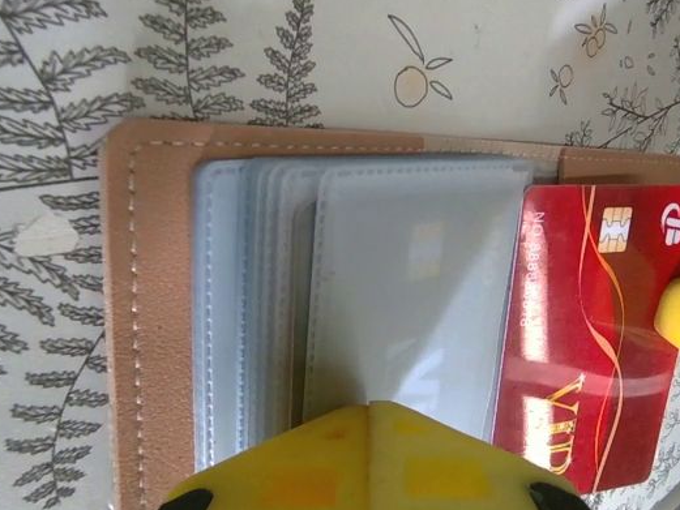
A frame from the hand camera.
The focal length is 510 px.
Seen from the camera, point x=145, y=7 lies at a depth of 0.07 meters.
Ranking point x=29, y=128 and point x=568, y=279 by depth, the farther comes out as point x=568, y=279.
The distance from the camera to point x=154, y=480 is 0.09 meters.
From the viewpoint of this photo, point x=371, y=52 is 0.09 meters away.
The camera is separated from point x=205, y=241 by 0.08 meters.
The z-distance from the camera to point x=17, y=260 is 0.07 meters.
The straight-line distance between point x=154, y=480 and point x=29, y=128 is 0.06 meters.
